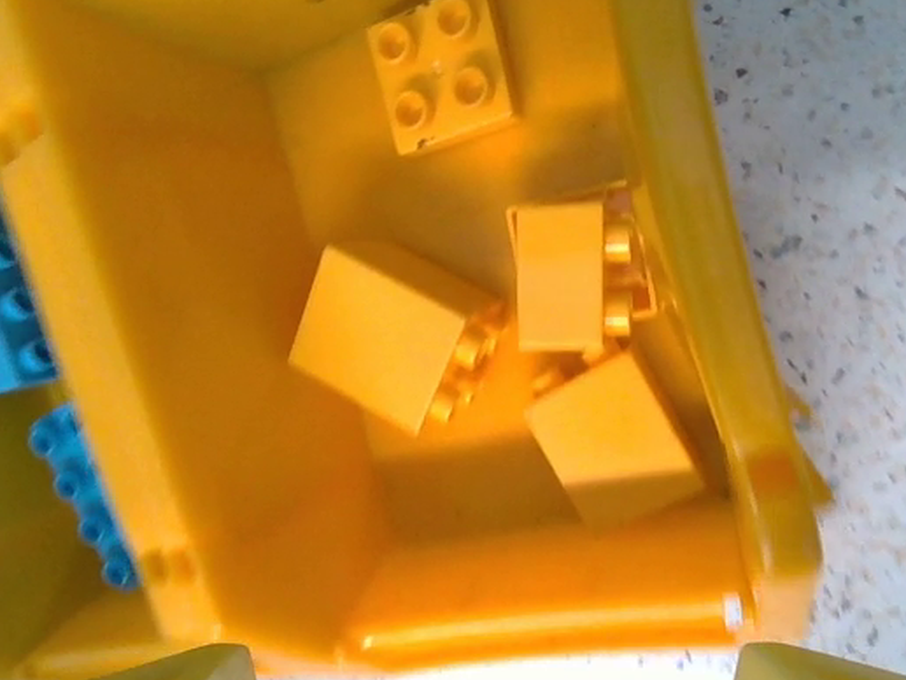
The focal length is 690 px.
[request] In a pixel editor, which arrow, left or right, would you hold to drag a marker placed on the blue lego at (56, 442) over to the yellow brick at (435, 55)?
[reply] right
[request] From which side should air be blown at the blue lego at (56, 442) to move it away from the photo's middle, right or left?
[reply] right
